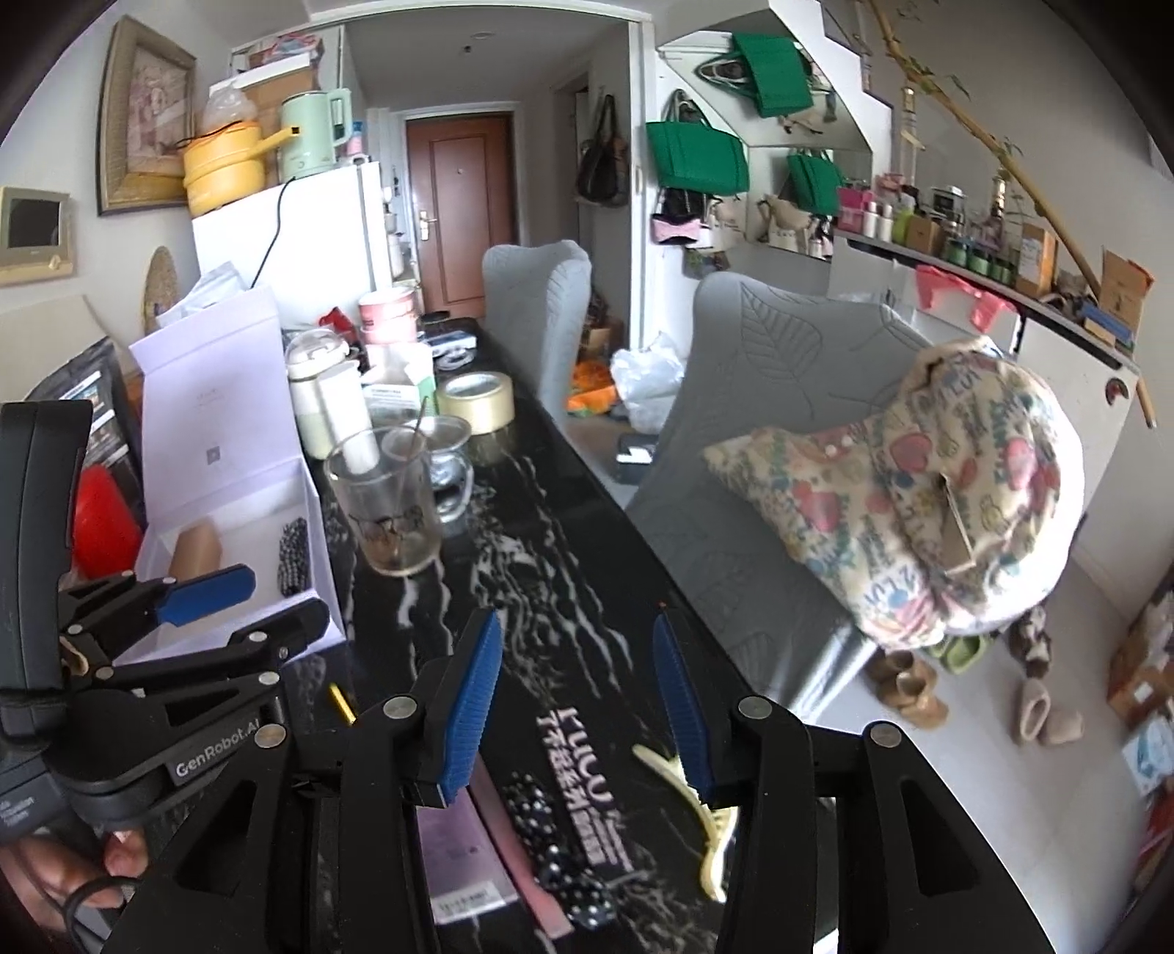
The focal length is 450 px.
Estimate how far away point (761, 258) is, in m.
1.933
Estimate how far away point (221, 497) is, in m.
0.391
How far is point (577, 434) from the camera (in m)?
2.016
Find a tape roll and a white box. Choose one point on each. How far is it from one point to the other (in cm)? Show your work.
Tape roll: pixel (478, 398), depth ~ 54.6 cm
White box: pixel (221, 452), depth ~ 39.7 cm
Offset across the image ~ 29.1 cm
Depth offset = 54.6 - 39.7 = 14.9 cm
Straight-line distance = sqrt(offset across the image**2 + depth offset**2) = sqrt(29.1**2 + 14.9**2) = 32.7 cm
